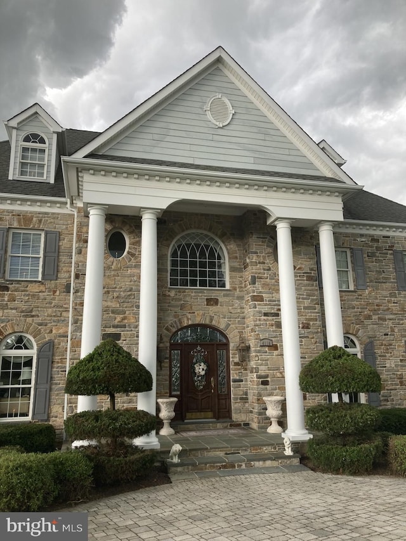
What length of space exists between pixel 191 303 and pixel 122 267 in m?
2.24

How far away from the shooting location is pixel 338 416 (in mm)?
8500

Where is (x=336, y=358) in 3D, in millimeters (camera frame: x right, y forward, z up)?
(2872, 9102, -1896)

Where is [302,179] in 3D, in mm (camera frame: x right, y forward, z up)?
(2600, 11016, 2361)

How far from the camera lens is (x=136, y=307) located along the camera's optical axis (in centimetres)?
1155

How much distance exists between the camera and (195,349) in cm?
1215

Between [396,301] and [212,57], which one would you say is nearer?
[212,57]

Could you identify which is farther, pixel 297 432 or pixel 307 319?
pixel 307 319

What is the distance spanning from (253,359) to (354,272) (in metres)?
4.91

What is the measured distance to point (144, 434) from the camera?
25.7 ft

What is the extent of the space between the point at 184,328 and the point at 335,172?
6082mm

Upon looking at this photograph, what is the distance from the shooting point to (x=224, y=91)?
11.9 m

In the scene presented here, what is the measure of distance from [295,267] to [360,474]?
6.05m

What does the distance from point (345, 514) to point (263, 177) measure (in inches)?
293

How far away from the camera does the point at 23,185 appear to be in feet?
40.6

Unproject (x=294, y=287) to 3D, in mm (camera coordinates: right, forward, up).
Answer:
(2359, 10891, -441)

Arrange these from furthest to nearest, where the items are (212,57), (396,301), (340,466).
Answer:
(396,301), (212,57), (340,466)

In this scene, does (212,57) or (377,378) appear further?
(212,57)

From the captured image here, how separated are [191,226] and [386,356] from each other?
25.2ft

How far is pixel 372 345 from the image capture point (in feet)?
44.8

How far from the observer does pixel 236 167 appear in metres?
11.2

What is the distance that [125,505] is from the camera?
6.49 metres

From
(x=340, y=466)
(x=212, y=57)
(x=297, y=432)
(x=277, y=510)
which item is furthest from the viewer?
(x=212, y=57)
